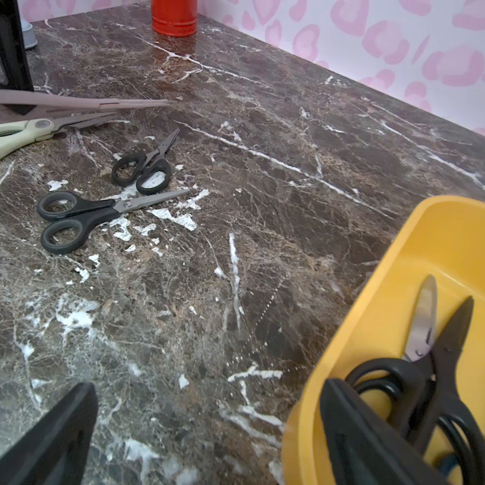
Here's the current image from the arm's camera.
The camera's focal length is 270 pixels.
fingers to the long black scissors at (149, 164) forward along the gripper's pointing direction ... 9 in
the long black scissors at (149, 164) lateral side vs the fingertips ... left
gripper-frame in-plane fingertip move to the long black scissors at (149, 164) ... left 2 in and up 1 in
